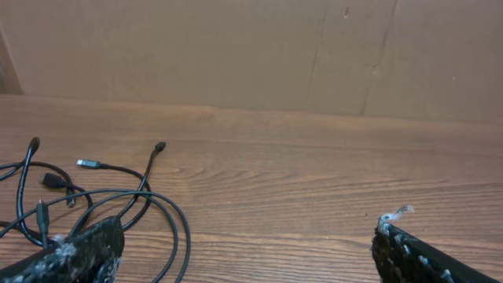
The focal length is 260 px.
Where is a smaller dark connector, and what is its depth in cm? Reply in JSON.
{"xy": [42, 209], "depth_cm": 25.3}
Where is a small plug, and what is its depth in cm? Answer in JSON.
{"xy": [86, 163], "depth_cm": 37.6}
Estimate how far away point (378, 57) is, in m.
0.575
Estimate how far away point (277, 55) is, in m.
0.566
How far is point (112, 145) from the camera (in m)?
0.436
